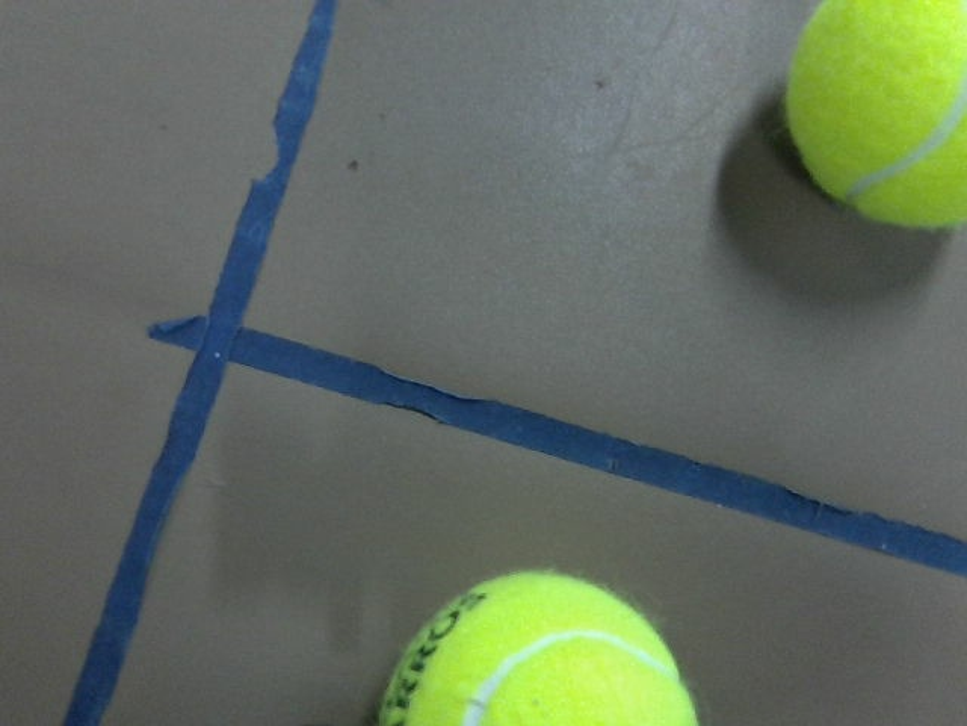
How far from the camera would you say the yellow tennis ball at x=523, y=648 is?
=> 13.5 centimetres.
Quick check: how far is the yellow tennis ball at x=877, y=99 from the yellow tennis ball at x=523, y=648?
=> 14.1 centimetres.
